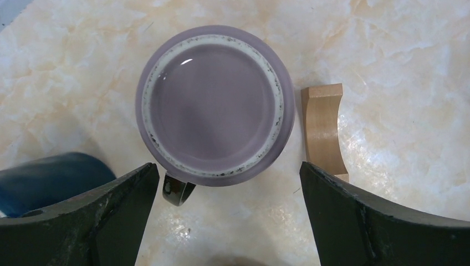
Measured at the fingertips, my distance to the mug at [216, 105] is 2 inches.
